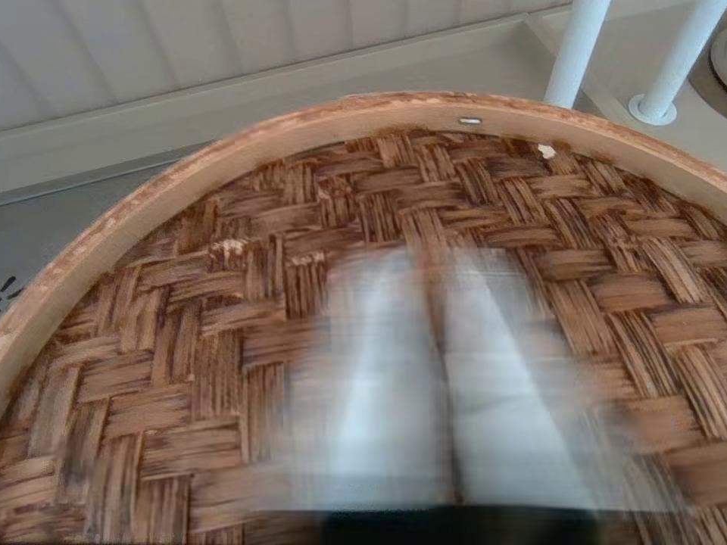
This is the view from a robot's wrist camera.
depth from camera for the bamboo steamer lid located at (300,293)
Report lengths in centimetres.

Estimated at 15.0 cm.

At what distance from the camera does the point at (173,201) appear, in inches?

Around 7.0 in.

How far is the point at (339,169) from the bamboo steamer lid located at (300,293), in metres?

My estimate is 0.057 m.

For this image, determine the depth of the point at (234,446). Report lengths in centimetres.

Looks like 12.4 cm.

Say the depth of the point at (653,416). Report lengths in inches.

I'd say 4.8 in.

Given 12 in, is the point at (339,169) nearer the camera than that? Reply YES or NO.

YES

